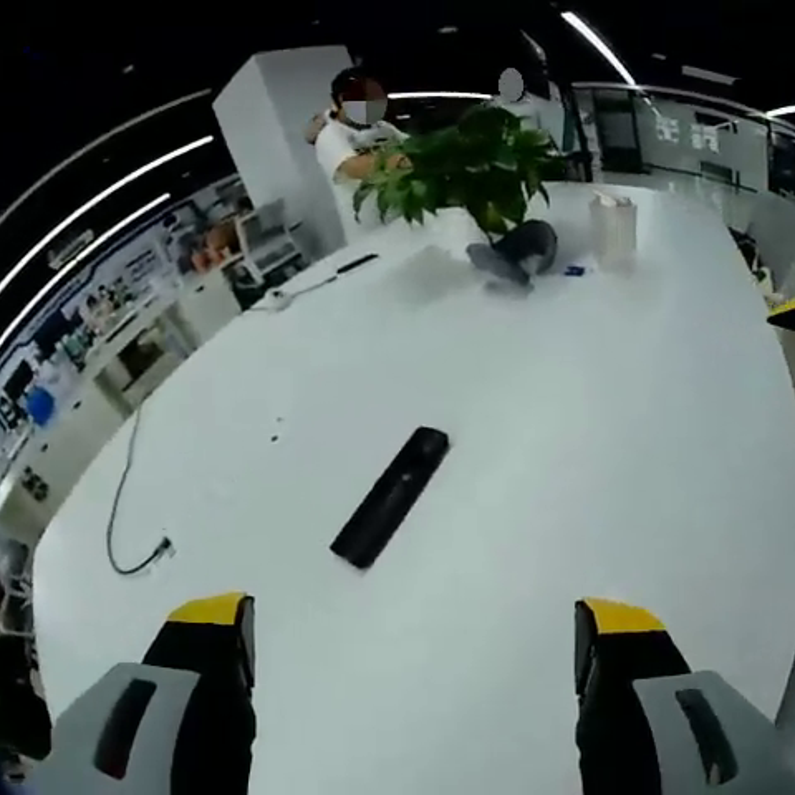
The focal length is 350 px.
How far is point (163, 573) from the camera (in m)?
0.317
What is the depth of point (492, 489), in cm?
29.5
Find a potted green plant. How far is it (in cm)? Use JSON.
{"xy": [484, 166], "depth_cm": 44.2}
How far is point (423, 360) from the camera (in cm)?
45.1
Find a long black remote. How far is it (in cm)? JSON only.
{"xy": [398, 487], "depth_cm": 31.2}
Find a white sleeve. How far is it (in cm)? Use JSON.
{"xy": [337, 149], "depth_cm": 94.5}
